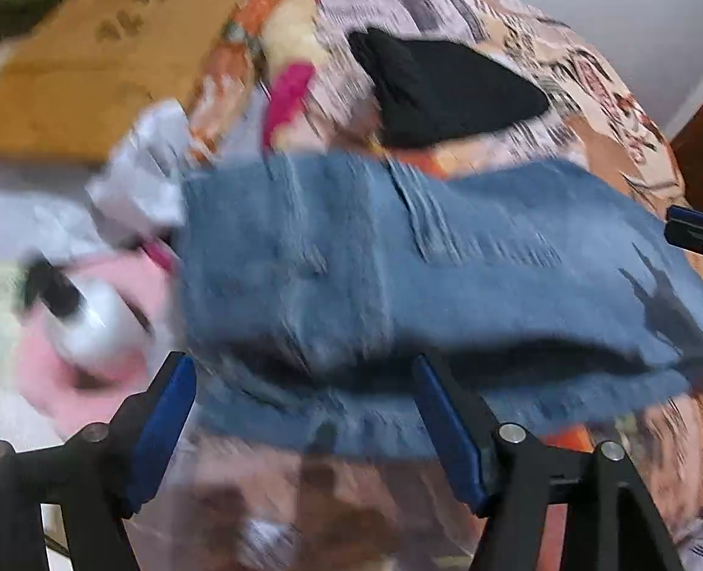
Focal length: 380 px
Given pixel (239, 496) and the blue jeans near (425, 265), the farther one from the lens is the blue jeans near (425, 265).
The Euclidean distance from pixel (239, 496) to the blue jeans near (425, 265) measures 0.161 metres.
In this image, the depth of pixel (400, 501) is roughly 0.168 metres.
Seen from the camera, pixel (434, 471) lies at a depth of 0.178 metres.
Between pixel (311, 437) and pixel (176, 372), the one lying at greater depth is pixel (311, 437).
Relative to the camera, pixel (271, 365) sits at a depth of 0.190 metres.
